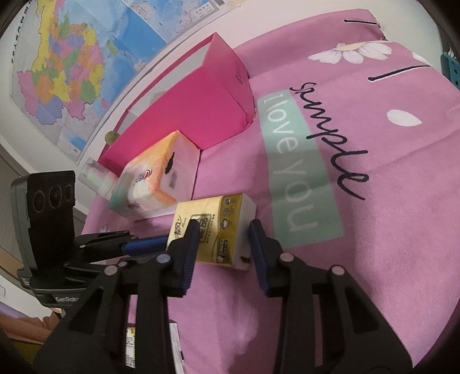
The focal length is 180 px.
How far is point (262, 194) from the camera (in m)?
0.14
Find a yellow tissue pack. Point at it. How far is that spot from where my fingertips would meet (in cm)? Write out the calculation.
Where the fingertips would meet: at (224, 229), depth ≈ 12.9 cm
Yellow tissue pack: at (224, 218), depth ≈ 12.2 cm
Forward = object depth − fingertip depth = 12.2 − 12.9 = -0.7 cm
Right of the fingertips ≈ 0.0 cm
Down from the fingertips ≈ -1.0 cm
Distance = √(forward² + right² + down²) = √((-0.7)² + 0.0² + (-1.0)²) = 1.2 cm
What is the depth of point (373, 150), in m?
0.10
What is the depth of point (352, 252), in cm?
7.8
